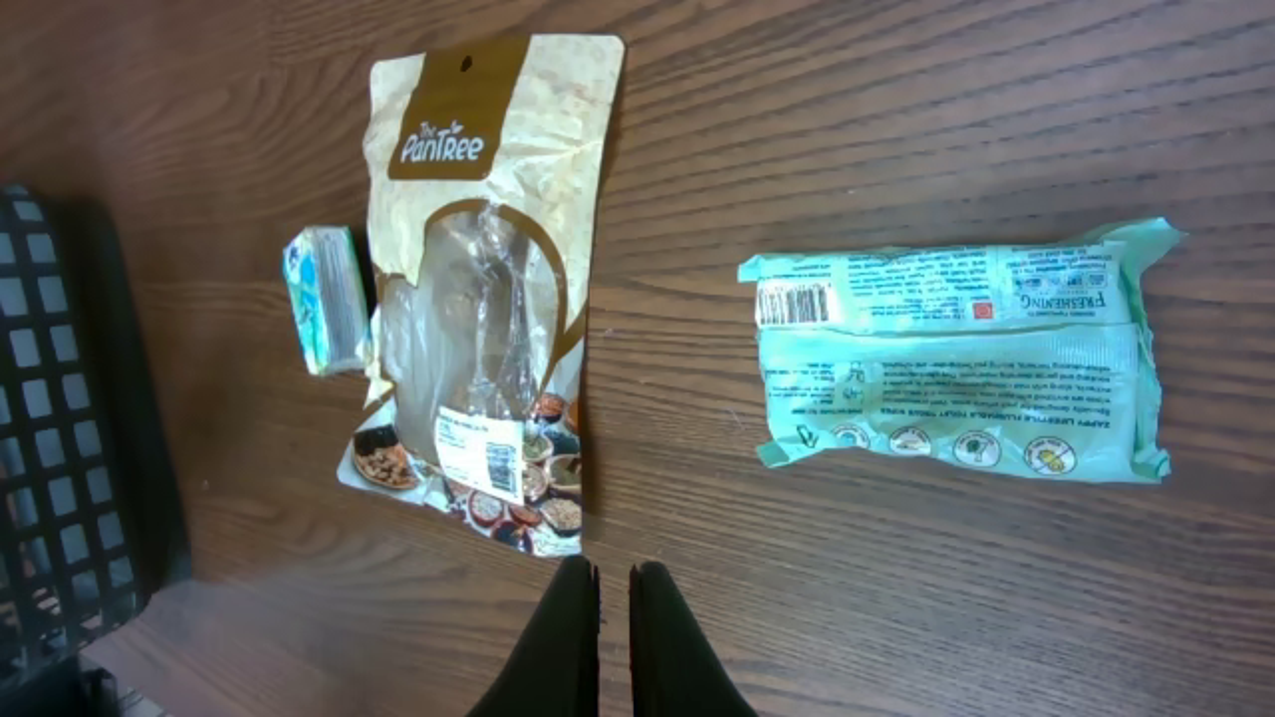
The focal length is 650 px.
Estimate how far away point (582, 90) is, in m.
0.261
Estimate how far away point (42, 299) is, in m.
0.466
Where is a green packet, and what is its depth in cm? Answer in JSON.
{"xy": [959, 355], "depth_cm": 19.3}
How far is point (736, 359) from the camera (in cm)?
26.0
